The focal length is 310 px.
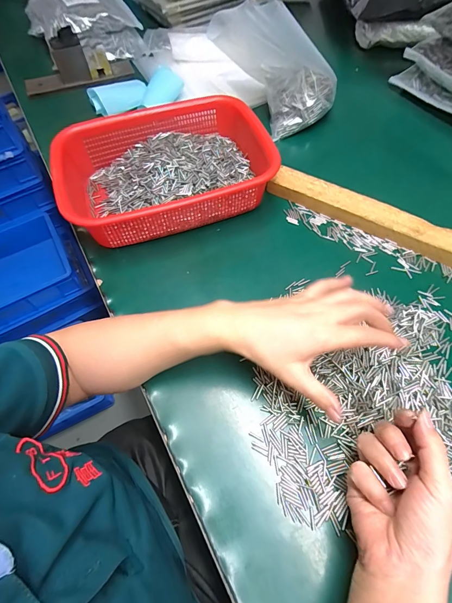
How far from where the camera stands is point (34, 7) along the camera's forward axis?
70.4cm

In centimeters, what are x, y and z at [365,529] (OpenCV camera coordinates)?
(10.5, 17.1, 23.6)

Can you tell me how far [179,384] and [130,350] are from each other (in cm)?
7.4

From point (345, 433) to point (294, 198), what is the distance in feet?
1.06

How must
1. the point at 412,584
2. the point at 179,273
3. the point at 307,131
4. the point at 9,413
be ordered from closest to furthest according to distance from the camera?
1. the point at 412,584
2. the point at 9,413
3. the point at 179,273
4. the point at 307,131

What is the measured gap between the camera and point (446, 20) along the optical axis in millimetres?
492

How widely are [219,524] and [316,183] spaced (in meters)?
0.43

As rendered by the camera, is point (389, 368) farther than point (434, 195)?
No

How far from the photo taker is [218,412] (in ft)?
1.09

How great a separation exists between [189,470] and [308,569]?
13.0cm

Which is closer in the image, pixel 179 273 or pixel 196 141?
pixel 179 273

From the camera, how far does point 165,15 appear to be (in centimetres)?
70.4

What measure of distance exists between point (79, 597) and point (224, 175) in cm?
45.7

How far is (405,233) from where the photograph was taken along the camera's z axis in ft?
1.35

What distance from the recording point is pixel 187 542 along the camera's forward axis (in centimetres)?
41.6

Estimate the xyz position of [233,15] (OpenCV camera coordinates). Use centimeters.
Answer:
(1.1, -41.4, 45.5)

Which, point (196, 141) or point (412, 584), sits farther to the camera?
point (196, 141)

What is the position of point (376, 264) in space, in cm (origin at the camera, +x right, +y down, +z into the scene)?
(19.9, -4.9, 41.4)

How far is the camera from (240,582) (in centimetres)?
26.3

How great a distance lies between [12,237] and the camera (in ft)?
3.50

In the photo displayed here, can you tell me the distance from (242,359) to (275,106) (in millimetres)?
444

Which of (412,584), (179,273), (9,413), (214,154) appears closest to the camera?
(412,584)

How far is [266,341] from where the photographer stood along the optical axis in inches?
10.75
